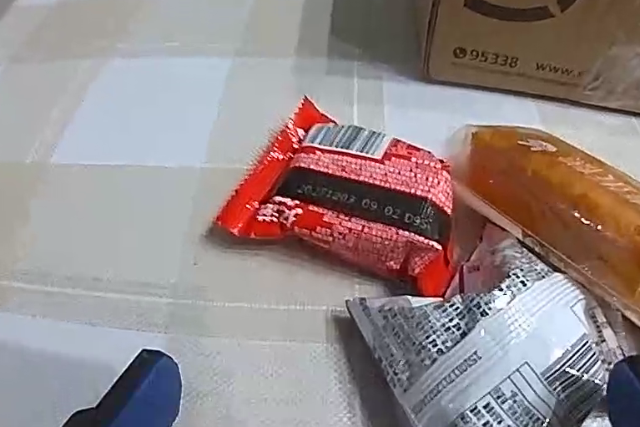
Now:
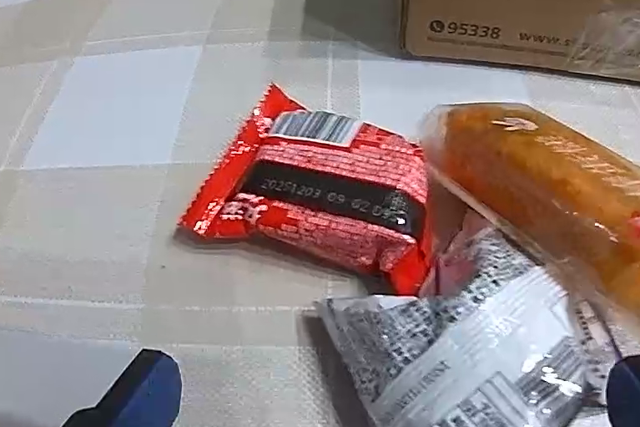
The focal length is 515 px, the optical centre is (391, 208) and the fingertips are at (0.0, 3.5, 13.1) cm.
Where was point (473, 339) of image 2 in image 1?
[503, 332]
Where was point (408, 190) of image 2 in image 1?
[436, 200]
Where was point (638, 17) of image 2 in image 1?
out of view
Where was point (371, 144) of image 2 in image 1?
[402, 158]
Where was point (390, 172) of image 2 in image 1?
[420, 184]
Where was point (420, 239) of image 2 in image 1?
[446, 247]
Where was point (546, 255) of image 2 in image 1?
[567, 262]
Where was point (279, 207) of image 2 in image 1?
[315, 211]
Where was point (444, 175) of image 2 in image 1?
[467, 190]
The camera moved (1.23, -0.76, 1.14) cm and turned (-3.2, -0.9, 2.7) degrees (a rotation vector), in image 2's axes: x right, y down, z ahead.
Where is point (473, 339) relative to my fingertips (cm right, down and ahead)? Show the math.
In image 1: (503, 332)
Lens distortion: small
Without the rotation = (503, 332) rotated by (3.2, 0.9, -2.7) degrees = (515, 297)
Disparity in x = 515 - 473 = 42 px
Pixels from centre = 515 - 391 = 124 px
Depth = (focal length * move right - pixels from centre * move ahead) / disparity = (515 * 1.23 - 124 * 1.14) / 42 = (633.45 - 141.36) / 42 = 492.09 / 42 = 11.7 cm
Right of the camera = (x - centre x) * depth / focal length = (473 - 391) * 11.7 / 515 = 1.9 cm
Down from the camera = (y - centre y) * depth / focal length = (339 - 208) * 11.7 / 515 = 3.0 cm
Offset = (right, down, depth) - fingertips = (1.9, 3.0, 11.7) - (0.0, 3.5, 13.1) = (1.9, -0.5, -1.4) cm
Is that point where the fingertips would close? yes
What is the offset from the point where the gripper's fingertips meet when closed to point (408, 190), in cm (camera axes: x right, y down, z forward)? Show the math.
In image 1: (436, 200)
Lens distortion: small
Without the rotation = (436, 200) rotated by (3.2, 0.9, -2.7) degrees = (443, 169)
Disparity in x = 443 - 408 = 35 px
Pixels from centre = 443 - 391 = 52 px
Depth = (focal length * move right - pixels from centre * move ahead) / disparity = (515 * 1.23 - 52 * 1.14) / 35 = (633.45 - 59.28) / 35 = 574.17 / 35 = 16.4 cm
Right of the camera = (x - centre x) * depth / focal length = (408 - 391) * 16.4 / 515 = 0.5 cm
Down from the camera = (y - centre y) * depth / focal length = (190 - 208) * 16.4 / 515 = -0.6 cm
Offset = (right, down, depth) - fingertips = (0.5, -0.6, 16.4) - (0.0, 3.5, 13.1) = (0.5, -4.1, 3.3) cm
Is that point where the fingertips would close? no
